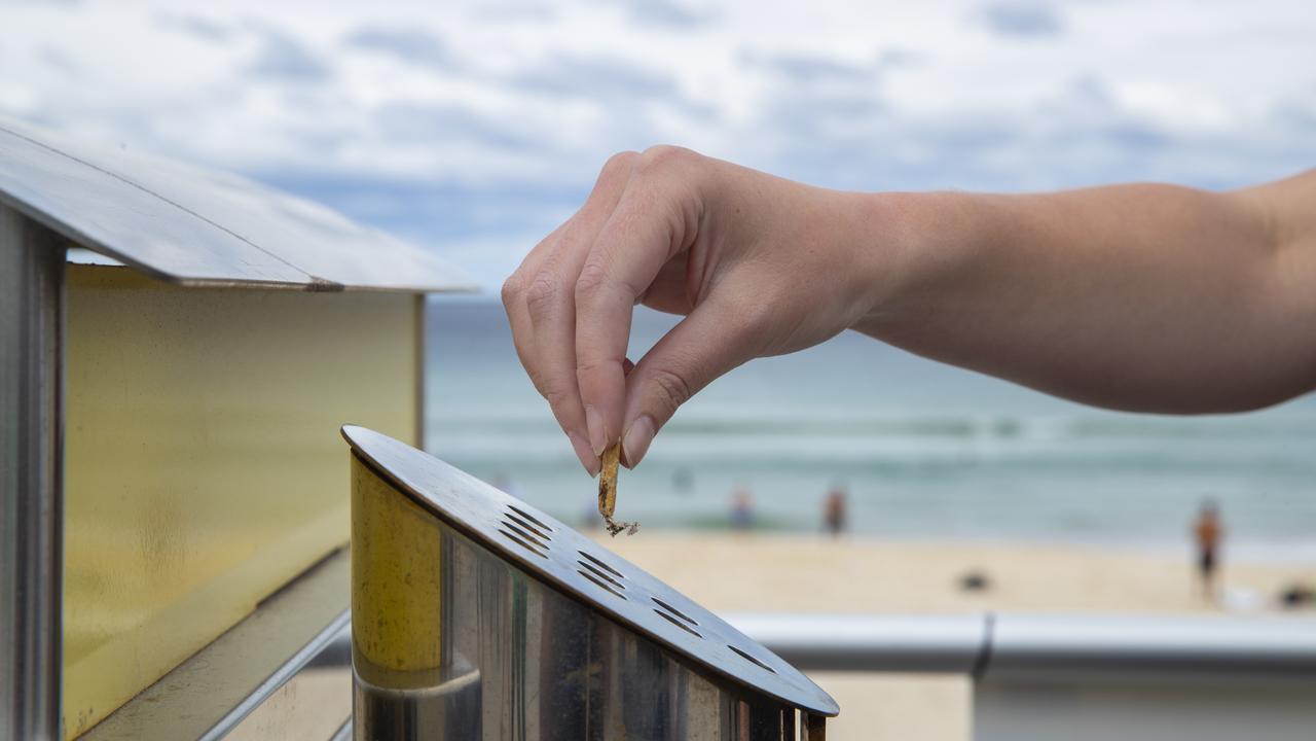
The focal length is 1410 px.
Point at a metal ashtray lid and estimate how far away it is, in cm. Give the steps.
Pixel: (587, 571)
Endpoints: (342, 429), (836, 713)
Span in the image = √((836 − 342)² + (713 − 429)²) = 570 px
Physical span ≈ 17.4 cm
Distance = focal length × physical span ÷ span in the image = 1410 × 17.4 ÷ 570 = 43.0 cm
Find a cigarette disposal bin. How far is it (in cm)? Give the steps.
Pixel: (534, 628)
Endpoints: (352, 553), (821, 735)
Span in the image = √((821 − 352)² + (735 − 553)²) = 503 px
Physical span ≈ 14.6 cm
Distance = focal length × physical span ÷ span in the image = 1410 × 14.6 ÷ 503 = 40.9 cm
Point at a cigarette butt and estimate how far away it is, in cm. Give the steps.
Pixel: (611, 491)
Endpoints: (607, 449), (616, 535)
Span in the image = √((616 − 607)² + (535 − 449)²) = 86 px
Physical span ≈ 2.9 cm
Distance = focal length × physical span ÷ span in the image = 1410 × 2.9 ÷ 86 = 47.5 cm
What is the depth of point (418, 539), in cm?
40.9
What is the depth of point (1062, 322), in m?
0.690
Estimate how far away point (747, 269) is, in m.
0.504
